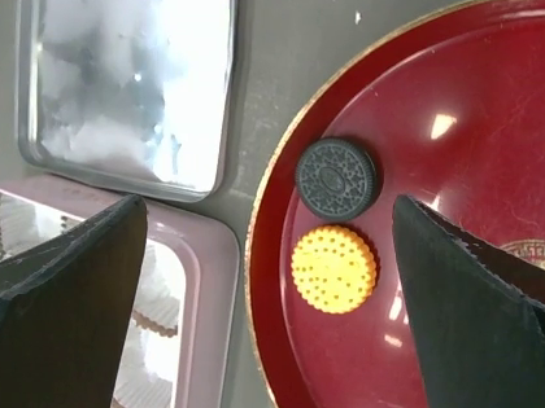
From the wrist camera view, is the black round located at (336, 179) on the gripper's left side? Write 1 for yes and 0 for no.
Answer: 0
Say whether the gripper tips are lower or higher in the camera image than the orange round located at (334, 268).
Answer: higher
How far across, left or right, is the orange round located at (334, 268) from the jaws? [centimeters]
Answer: 3.2 cm right
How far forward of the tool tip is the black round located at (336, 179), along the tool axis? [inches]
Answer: around 3.0 in
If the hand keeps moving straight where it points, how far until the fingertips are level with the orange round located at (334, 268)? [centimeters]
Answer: around 4.2 cm
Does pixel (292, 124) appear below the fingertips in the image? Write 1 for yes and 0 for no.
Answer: 0
